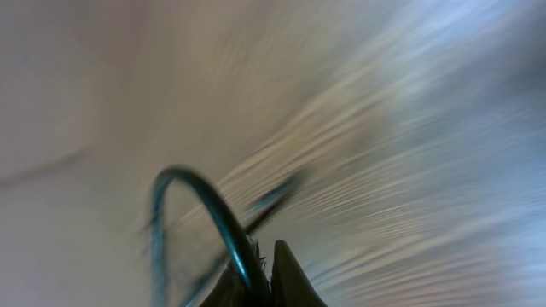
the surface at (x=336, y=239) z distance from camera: 0.313 metres
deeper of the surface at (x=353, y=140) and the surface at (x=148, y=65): the surface at (x=148, y=65)
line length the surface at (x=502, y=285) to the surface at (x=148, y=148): 0.498 metres
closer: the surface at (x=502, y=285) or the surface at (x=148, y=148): the surface at (x=502, y=285)
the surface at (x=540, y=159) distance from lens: 0.181 metres
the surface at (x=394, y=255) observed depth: 0.276 metres
